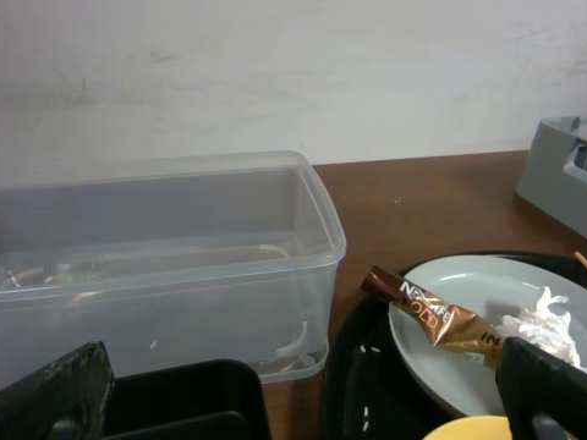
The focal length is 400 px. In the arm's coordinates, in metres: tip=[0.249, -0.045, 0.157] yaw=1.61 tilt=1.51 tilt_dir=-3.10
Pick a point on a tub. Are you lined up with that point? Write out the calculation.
Tub: pixel (137, 258)
Going straight down, the gripper lands: below the picture
Gap right in the picture ≈ -0.176 m
Gap up in the picture ≈ 0.269 m
Picture right, in the arm's axes = (cos(yaw), sin(yaw)) = (cos(1.61), sin(1.61)) = (-0.039, 0.999)
Picture up, in the arm's axes = (-sin(yaw), cos(yaw)) = (-0.999, -0.039)
Move = gap right · picture right + gap up · picture up = -0.176 · (-0.039, 0.999) + 0.269 · (-0.999, -0.039) = (-0.262, -0.186) m
Goal = tip + move = (0.249, -0.045) + (-0.262, -0.186) = (-0.013, -0.231) m
Length of the move = √((-0.262)² + (-0.186)²) = 0.321 m
Lined up (within 0.02 m)? 0.321 ≥ 0.02, so no
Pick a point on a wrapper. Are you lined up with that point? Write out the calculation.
Wrapper: pixel (429, 320)
Going straight down, the gripper lands: below the picture
Gap right in the picture ≈ 0.090 m
Gap up in the picture ≈ 0.151 m
Picture right, in the arm's axes = (cos(yaw), sin(yaw)) = (cos(1.61), sin(1.61)) = (-0.039, 0.999)
Picture up, in the arm's axes = (-sin(yaw), cos(yaw)) = (-0.999, -0.039)
Move = gap right · picture right + gap up · picture up = 0.090 · (-0.039, 0.999) + 0.151 · (-0.999, -0.039) = (-0.154, 0.084) m
Goal = tip + move = (0.249, -0.045) + (-0.154, 0.084) = (0.095, 0.039) m
Length of the move = √((-0.154)² + 0.084²) = 0.175 m
Lined up (within 0.02 m)? 0.175 ≥ 0.02, so no
